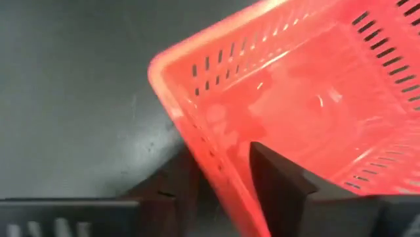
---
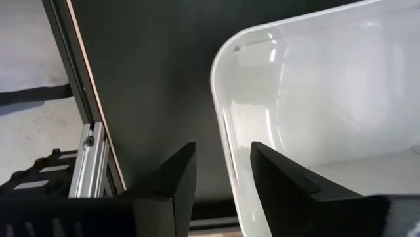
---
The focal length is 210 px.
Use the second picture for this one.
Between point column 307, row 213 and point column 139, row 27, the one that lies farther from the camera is point column 139, row 27.
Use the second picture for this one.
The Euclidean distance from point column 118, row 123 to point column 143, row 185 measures 16.2 cm.
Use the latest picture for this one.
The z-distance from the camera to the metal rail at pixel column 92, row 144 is 19.9 cm.
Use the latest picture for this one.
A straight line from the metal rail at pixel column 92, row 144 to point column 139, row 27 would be 11.6 cm long.
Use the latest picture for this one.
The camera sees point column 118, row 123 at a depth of 21.2 cm.
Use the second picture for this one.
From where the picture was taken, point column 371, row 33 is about 17.4 cm away.
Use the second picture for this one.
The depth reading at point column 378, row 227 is 3.7 cm.
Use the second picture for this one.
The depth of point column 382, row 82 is 18.5 cm.
